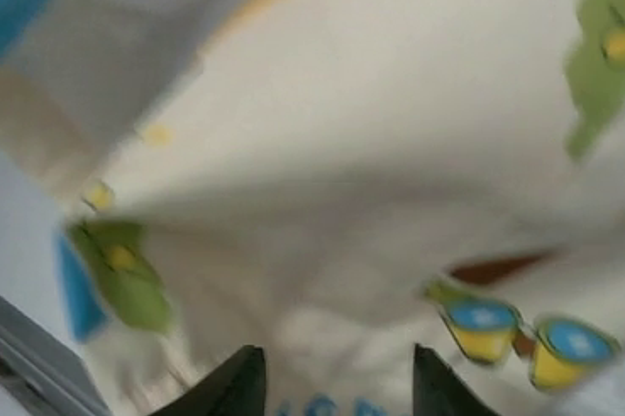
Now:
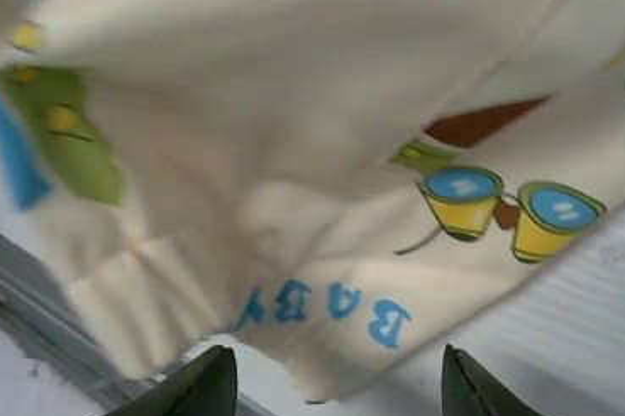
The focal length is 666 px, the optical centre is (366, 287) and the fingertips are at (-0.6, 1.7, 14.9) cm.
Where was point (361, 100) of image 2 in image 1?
[388, 247]
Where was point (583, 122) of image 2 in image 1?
[595, 266]
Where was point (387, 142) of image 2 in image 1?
[411, 279]
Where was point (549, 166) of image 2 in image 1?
[564, 305]
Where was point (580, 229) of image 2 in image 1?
[595, 361]
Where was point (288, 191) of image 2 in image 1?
[321, 316]
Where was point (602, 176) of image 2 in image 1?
[615, 315]
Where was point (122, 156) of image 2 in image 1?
[171, 289]
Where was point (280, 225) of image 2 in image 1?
[312, 346]
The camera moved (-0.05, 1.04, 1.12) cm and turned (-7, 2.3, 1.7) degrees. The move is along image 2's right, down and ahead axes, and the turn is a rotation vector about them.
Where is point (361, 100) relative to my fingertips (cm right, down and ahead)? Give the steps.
In image 1: (388, 247)
Lens distortion: small
With the camera's turn undone = (388, 247) rotated by (7, -2.3, -1.7) degrees = (359, 164)
Disparity in y = 164 - 100 = 64 px
Pixels from centre = 164 - 287 = -123 px
Depth = (focal length * move down - pixels from centre * move ahead) / disparity = (666 * 1.04 - (-123) * 1.12) / 64 = (692.64 - (-137.76)) / 64 = 830.4 / 64 = 13.0 cm
Right of the camera = (x - centre x) * depth / focal length = (361 - 366) * 13.0 / 666 = -0.1 cm
Down from the camera = (y - centre y) * depth / focal length = (100 - 287) * 13.0 / 666 = -3.7 cm
Offset = (right, down, depth) - fingertips = (-0.1, -3.7, 13.0) - (-0.6, 1.7, 14.9) = (0.5, -5.4, -1.9) cm
Is that point where the fingertips would close? no
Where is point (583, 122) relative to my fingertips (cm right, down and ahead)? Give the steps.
In image 1: (595, 266)
Lens distortion: small
With the camera's turn undone = (595, 266) rotated by (7, -2.3, -1.7) degrees = (566, 178)
Disparity in y = 178 - 122 = 56 px
Pixels from centre = 178 - 287 = -109 px
Depth = (focal length * move down - pixels from centre * move ahead) / disparity = (666 * 1.04 - (-109) * 1.12) / 56 = (692.64 - (-122.08)) / 56 = 814.72 / 56 = 14.5 cm
Right of the camera = (x - centre x) * depth / focal length = (583 - 366) * 14.5 / 666 = 4.7 cm
Down from the camera = (y - centre y) * depth / focal length = (122 - 287) * 14.5 / 666 = -3.6 cm
Offset = (right, down, depth) - fingertips = (4.7, -3.6, 14.5) - (-0.6, 1.7, 14.9) = (5.3, -5.3, -0.4) cm
Is that point where the fingertips would close? no
